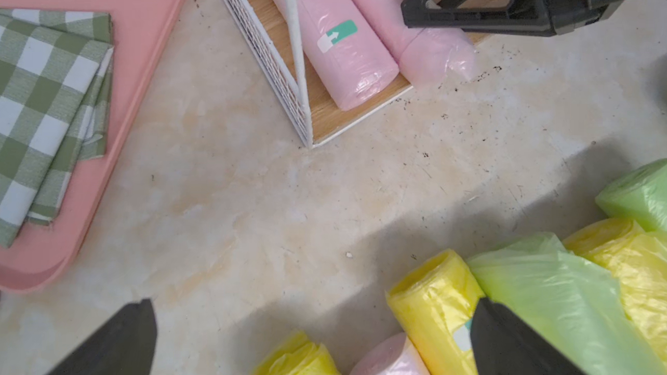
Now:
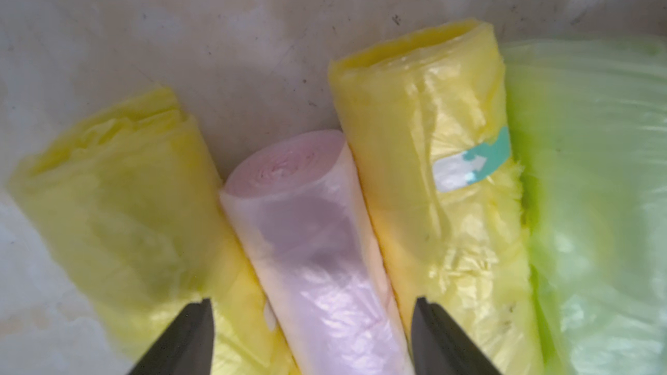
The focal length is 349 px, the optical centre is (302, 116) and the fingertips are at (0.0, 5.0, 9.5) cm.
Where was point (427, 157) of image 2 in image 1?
[448, 332]
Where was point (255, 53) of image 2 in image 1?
[343, 297]
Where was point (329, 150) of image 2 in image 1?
[398, 344]
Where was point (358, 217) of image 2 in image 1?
out of view
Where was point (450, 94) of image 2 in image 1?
[444, 294]
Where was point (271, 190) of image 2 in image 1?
out of view
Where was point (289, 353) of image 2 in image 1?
out of view
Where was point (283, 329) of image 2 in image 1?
out of view
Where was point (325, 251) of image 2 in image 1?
out of view
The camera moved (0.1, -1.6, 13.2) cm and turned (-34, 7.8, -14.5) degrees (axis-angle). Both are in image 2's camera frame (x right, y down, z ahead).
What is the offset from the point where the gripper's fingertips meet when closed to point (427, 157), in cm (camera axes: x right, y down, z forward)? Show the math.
Same point in image 1: (448, 332)
Lens distortion: small, but non-square pixels can throw off triangulation
Depth by eye ≈ 9.7 cm
Right of the camera = (x − centre x) × depth / focal length = (427 − 302) × 9.7 / 349 = 3.5 cm
Down from the camera = (y − centre y) × depth / focal length = (157 − 116) × 9.7 / 349 = 1.1 cm
Offset = (right, down, depth) − fingertips = (3.5, 1.1, 9.7) − (0.0, 5.0, 9.5) = (3.5, -3.9, 0.2) cm
Would the fingertips close on that exact spot? no
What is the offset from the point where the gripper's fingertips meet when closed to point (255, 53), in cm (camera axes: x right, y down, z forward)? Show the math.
Same point in image 1: (343, 297)
Lens distortion: small, but non-square pixels can throw off triangulation
Depth by eye ≈ 13.1 cm
Right of the camera ≈ -1.8 cm
Down from the camera ≈ -2.2 cm
Offset = (right, down, depth) − fingertips = (-1.8, -2.2, 13.1) − (0.0, 5.0, 9.5) = (-1.8, -7.2, 3.6) cm
Would the fingertips close on that exact spot? no
